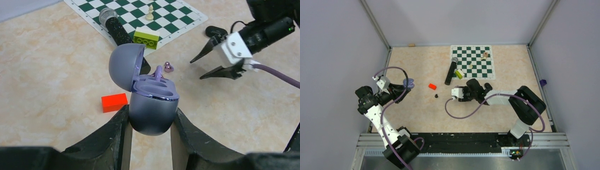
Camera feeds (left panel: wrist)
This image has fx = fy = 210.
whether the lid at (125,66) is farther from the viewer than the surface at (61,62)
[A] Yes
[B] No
B
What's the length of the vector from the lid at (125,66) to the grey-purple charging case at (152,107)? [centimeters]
2.5 centimeters
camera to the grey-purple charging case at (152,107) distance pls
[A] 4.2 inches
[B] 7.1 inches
A
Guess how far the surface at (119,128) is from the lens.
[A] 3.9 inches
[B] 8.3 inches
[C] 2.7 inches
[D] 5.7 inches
A
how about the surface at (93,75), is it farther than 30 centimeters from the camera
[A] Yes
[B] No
A
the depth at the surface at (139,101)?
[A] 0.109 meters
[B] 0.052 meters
A
